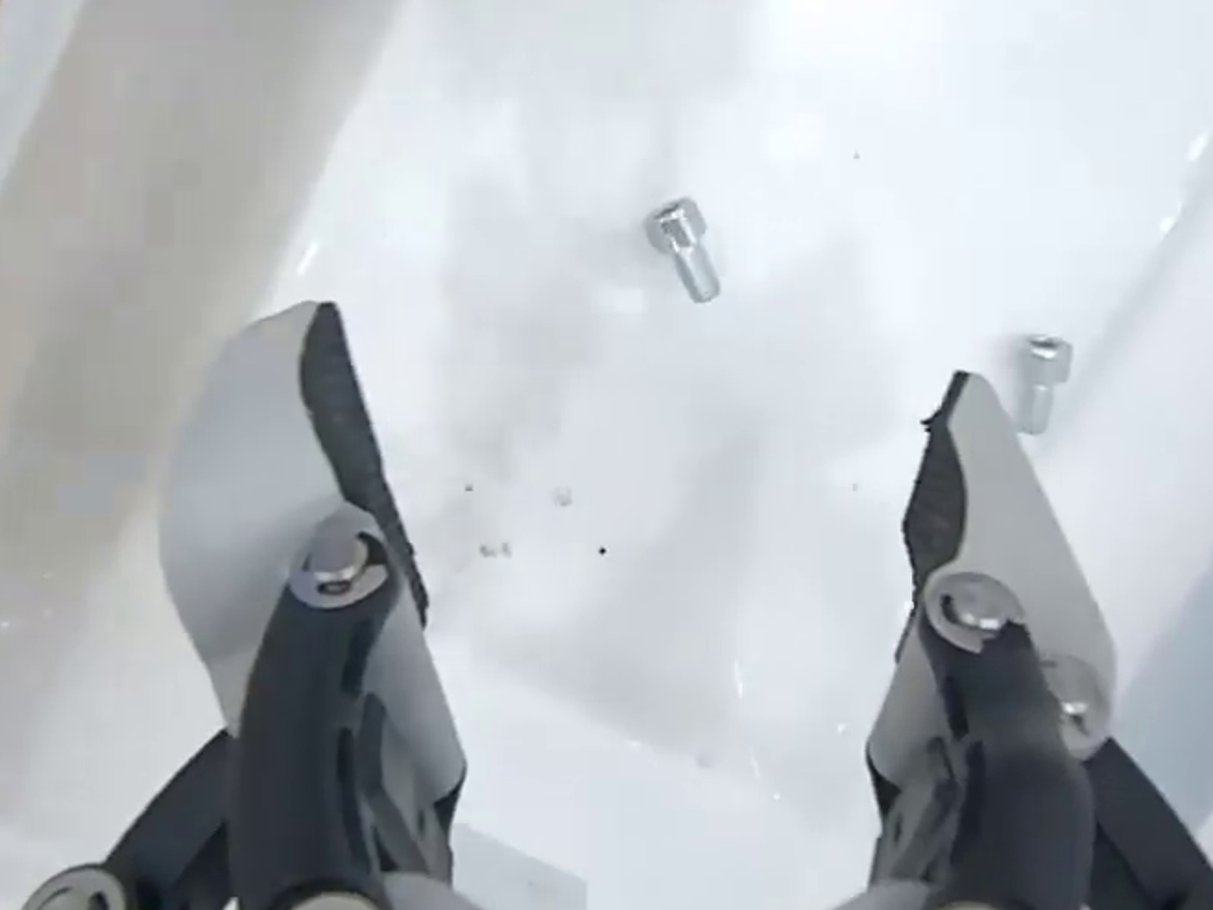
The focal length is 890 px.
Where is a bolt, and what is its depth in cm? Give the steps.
Pixel: (671, 226)
Edge pixels: (665, 206), (712, 300)
Apparent size = √((712 - 665)² + (300 - 206)²) = 105 px
Physical size ≈ 2.4 cm
Depth = focal length · physical size / apparent size = 890 · 2.4 / 105 = 20.3 cm
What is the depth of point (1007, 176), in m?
0.198
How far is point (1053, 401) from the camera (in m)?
0.207
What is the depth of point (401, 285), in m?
0.199
